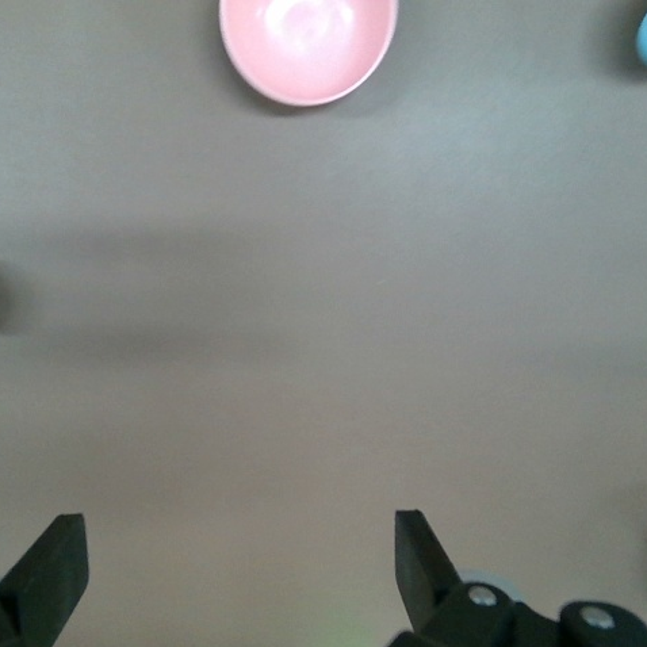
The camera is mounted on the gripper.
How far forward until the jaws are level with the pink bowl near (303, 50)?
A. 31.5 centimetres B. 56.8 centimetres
A

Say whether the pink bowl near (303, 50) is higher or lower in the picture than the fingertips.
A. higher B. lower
A

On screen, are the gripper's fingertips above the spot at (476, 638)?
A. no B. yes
B

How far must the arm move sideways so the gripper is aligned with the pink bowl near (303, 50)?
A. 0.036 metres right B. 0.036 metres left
A

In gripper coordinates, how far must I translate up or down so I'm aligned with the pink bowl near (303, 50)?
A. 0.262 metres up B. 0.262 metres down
A

